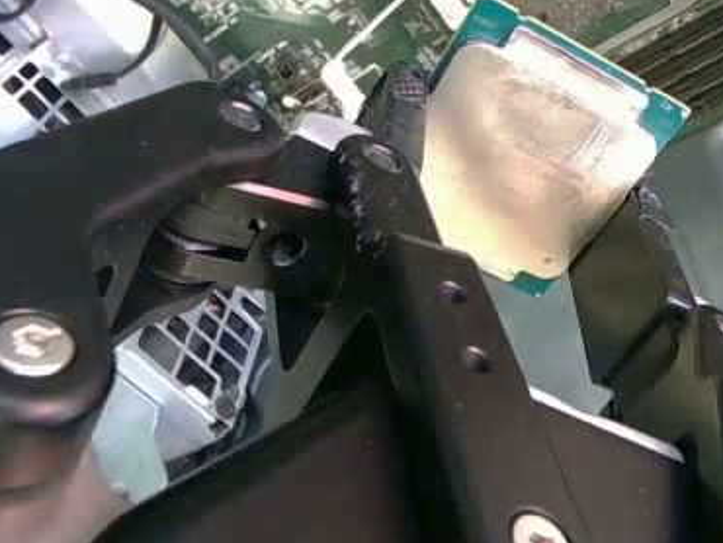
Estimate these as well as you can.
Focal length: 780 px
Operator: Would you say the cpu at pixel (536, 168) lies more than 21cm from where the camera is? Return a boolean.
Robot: False
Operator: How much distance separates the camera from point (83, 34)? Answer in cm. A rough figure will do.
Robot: 33cm.
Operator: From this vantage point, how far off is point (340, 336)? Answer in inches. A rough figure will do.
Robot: 4in.
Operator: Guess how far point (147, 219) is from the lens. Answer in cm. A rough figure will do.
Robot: 9cm.
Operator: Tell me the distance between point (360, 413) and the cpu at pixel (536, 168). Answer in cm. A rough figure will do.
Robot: 8cm.
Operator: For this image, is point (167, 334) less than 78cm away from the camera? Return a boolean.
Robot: True
